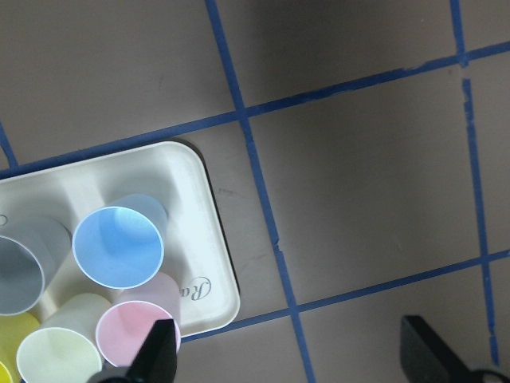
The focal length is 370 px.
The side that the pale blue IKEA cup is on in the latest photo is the left.
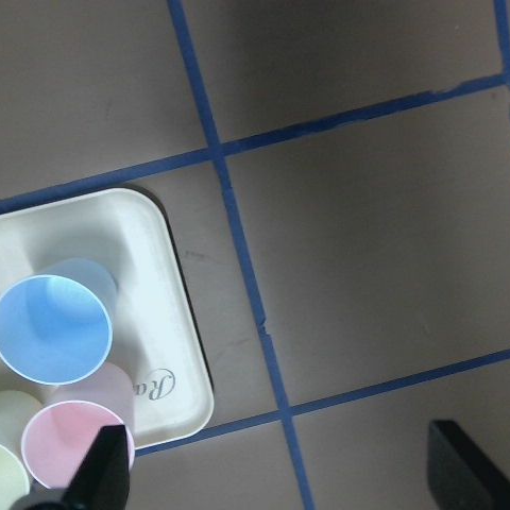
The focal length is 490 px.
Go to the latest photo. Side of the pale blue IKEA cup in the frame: left.
